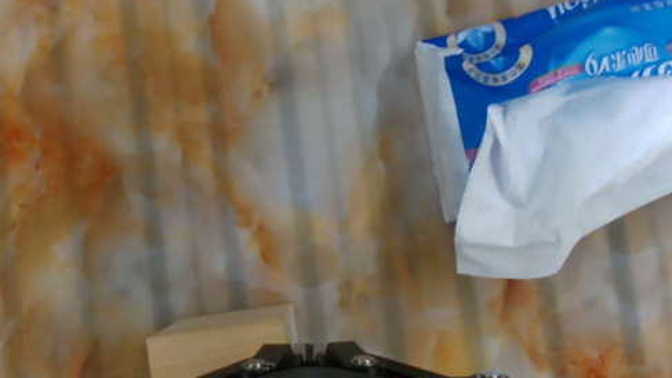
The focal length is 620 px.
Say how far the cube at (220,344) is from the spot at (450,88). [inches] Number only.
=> 6.1
